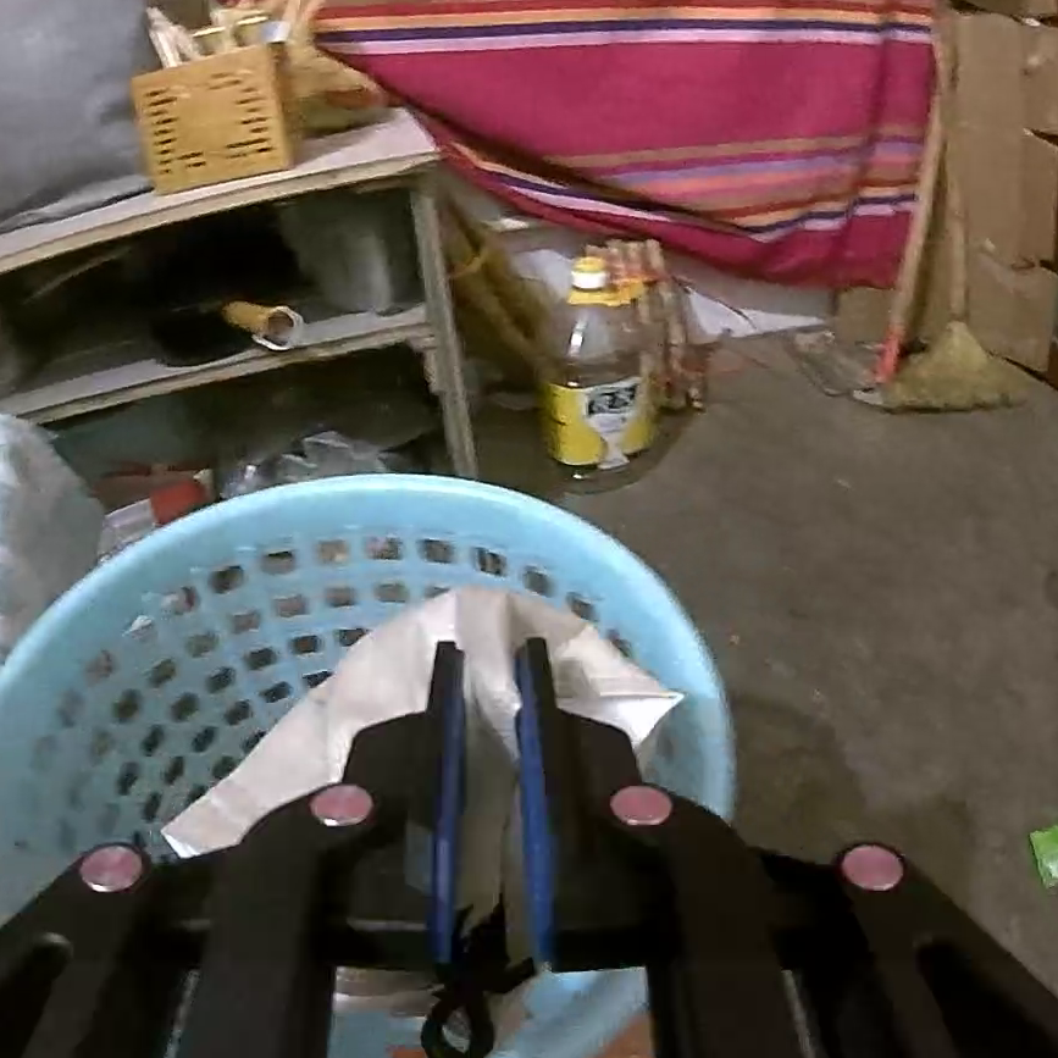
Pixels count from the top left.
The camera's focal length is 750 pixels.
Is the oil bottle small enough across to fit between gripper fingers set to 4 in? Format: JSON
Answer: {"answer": false}
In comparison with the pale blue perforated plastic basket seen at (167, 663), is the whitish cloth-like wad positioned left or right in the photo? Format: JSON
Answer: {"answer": "right"}
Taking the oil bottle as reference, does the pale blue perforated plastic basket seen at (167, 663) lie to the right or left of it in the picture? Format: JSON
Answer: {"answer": "left"}
